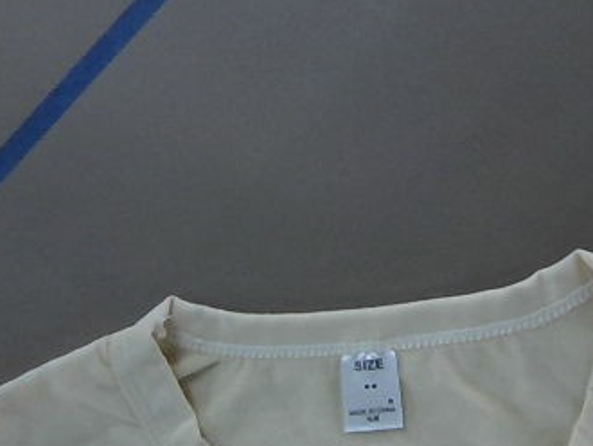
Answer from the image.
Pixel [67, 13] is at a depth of 13 inches.
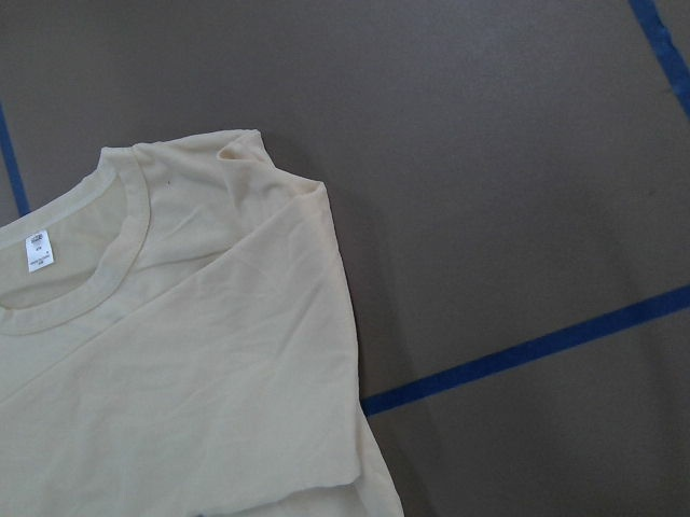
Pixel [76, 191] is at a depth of 13 inches.
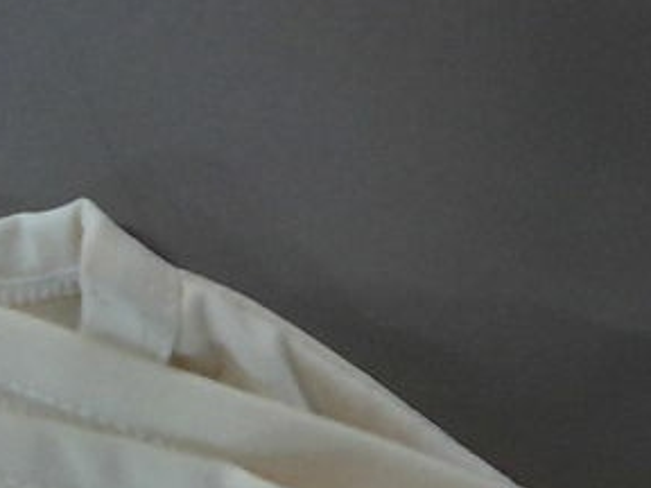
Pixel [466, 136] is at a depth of 7 inches.
